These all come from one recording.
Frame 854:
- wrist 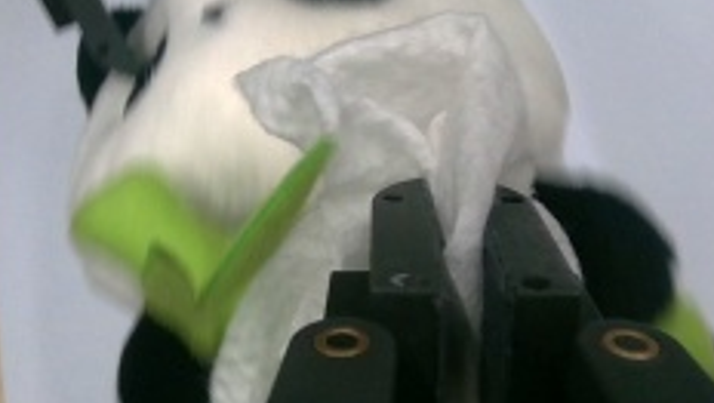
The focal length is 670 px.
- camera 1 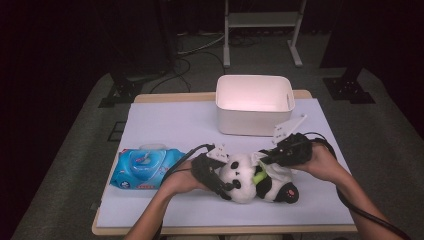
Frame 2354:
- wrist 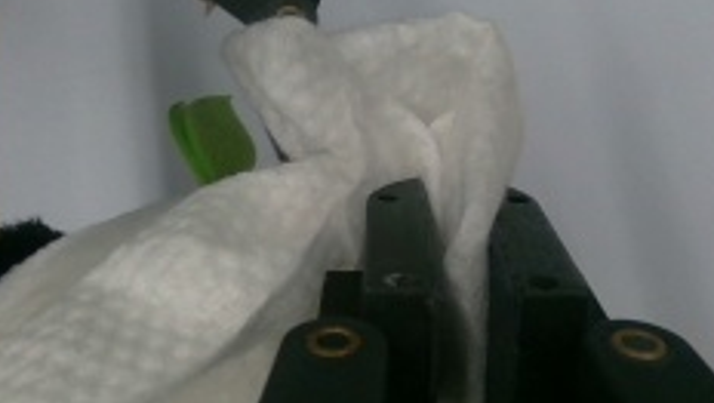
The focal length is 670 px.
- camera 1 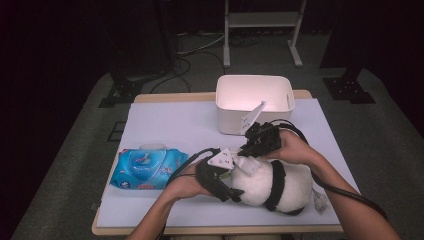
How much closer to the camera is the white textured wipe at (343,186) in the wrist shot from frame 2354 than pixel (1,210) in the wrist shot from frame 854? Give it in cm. 14.0 centimeters
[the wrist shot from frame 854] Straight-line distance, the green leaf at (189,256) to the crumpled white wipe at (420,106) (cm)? About 4.7 centimeters
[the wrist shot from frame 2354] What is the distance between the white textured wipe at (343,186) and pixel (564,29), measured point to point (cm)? About 18.1 centimeters
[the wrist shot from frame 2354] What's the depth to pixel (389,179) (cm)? About 11.8 centimeters
